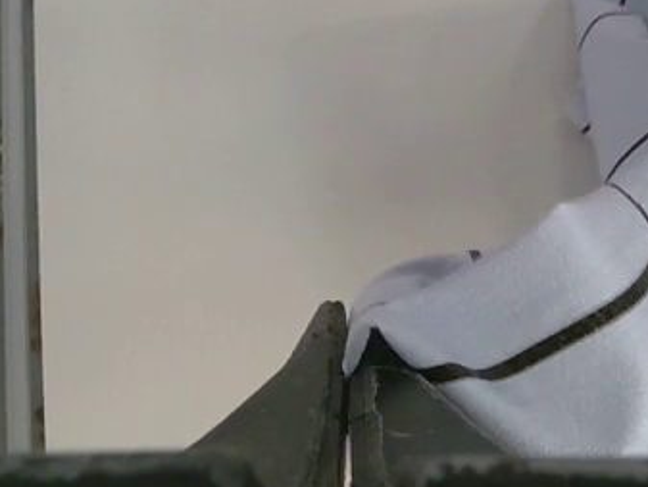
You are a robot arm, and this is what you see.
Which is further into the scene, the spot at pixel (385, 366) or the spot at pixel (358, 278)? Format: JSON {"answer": "spot at pixel (358, 278)"}
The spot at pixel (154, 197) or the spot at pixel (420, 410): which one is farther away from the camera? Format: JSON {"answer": "spot at pixel (154, 197)"}
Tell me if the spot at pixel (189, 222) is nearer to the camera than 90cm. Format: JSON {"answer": true}
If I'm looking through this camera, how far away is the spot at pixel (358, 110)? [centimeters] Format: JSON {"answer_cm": 41.4}
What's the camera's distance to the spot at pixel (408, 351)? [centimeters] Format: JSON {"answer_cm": 12.8}
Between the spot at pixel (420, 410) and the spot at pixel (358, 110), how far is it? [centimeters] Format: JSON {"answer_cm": 33.7}
